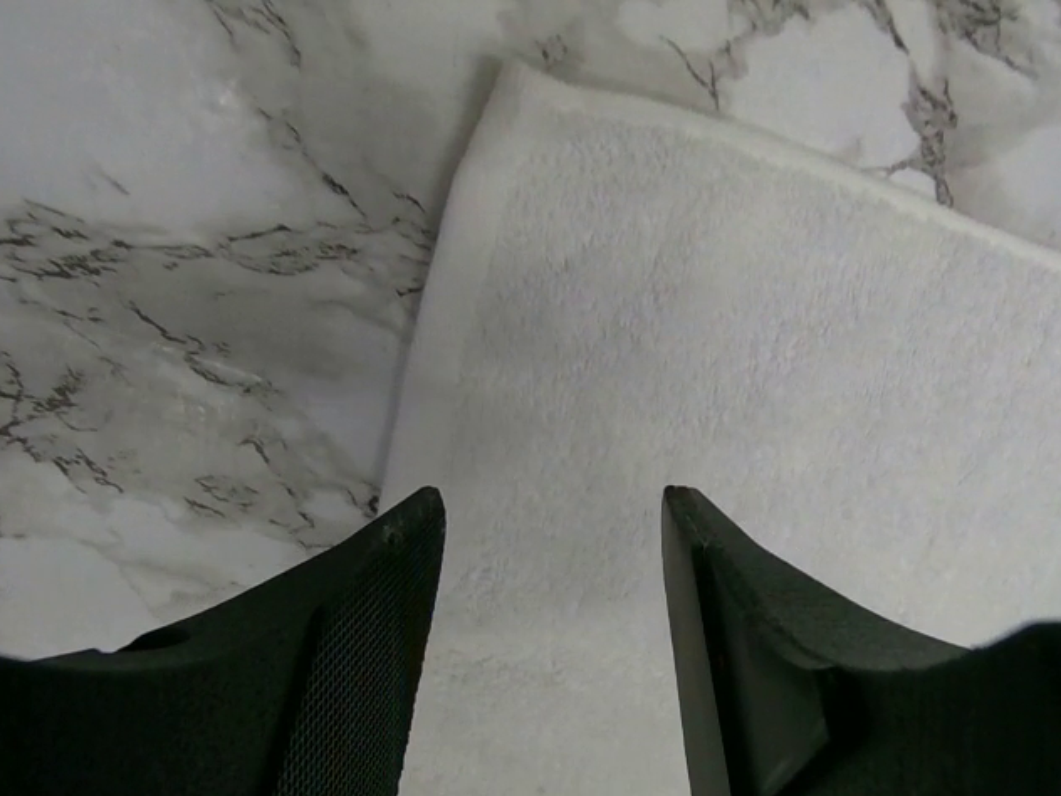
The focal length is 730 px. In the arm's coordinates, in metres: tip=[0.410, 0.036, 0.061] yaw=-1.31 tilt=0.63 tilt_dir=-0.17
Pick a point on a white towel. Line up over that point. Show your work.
White towel: pixel (969, 424)
Where the gripper would land: (507, 432)
Gap right in the picture ≈ 0.151 m
Gap up in the picture ≈ -0.011 m
Picture right, in the arm's axes = (cos(yaw), sin(yaw)) = (cos(-1.31), sin(-1.31)) = (0.258, -0.966)
Picture up, in the arm's axes = (-sin(yaw), cos(yaw)) = (0.966, 0.258)
Move = gap right · picture right + gap up · picture up = 0.151 · (0.258, -0.966) + (-0.011) · (0.966, 0.258) = (0.028, -0.149) m
New position = tip + move = (0.410, 0.036) + (0.028, -0.149) = (0.438, -0.113) m
Distance to move = √(0.028² + (-0.149)²) = 0.152 m
Lined up before moving (within 0.02 m)? 0.152 ≥ 0.02, so no
